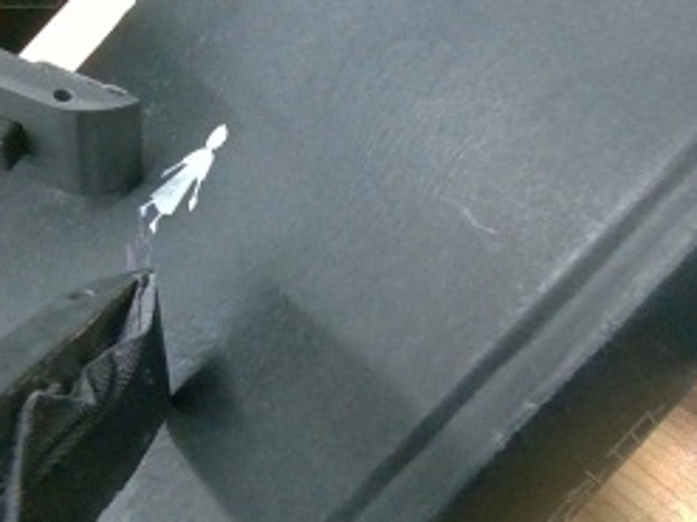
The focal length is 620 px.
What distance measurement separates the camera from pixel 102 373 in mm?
73

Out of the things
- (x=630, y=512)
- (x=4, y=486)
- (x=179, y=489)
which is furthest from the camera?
(x=630, y=512)

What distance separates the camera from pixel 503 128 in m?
0.082

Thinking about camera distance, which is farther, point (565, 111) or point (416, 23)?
point (416, 23)

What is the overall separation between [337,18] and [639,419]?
0.084 m

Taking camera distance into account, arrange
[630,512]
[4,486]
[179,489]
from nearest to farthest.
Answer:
1. [4,486]
2. [179,489]
3. [630,512]

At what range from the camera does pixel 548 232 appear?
72mm

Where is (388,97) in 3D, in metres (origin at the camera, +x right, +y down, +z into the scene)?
(0.007, -0.026, 0.096)

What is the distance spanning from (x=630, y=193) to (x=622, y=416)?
0.026 meters

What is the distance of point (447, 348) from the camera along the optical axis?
0.074 metres

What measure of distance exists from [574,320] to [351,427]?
0.030m

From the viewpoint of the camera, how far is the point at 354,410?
78 millimetres

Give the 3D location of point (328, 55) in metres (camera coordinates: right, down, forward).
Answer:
(-0.003, -0.036, 0.108)

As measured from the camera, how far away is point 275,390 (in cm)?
8.5

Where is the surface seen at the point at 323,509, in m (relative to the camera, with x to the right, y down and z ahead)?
(-0.003, 0.030, 0.074)

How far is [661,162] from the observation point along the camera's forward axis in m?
0.068

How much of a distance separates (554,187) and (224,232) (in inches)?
2.17

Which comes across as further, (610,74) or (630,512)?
(630,512)

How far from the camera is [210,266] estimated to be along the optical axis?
0.336ft

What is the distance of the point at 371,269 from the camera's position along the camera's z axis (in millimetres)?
85

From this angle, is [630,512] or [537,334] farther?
[630,512]
